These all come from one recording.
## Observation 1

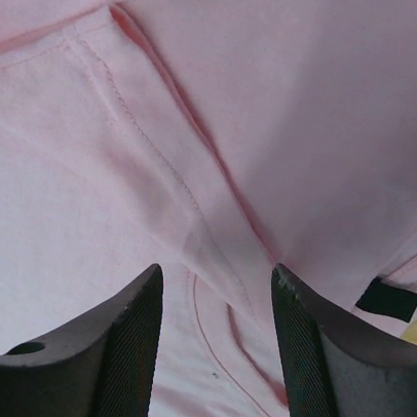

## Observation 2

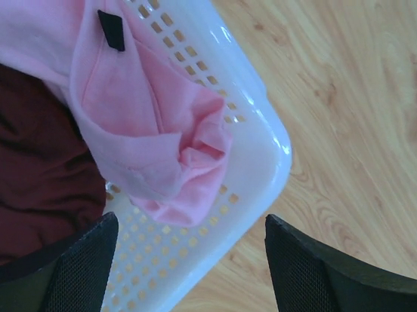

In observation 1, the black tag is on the right.
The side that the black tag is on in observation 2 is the left.
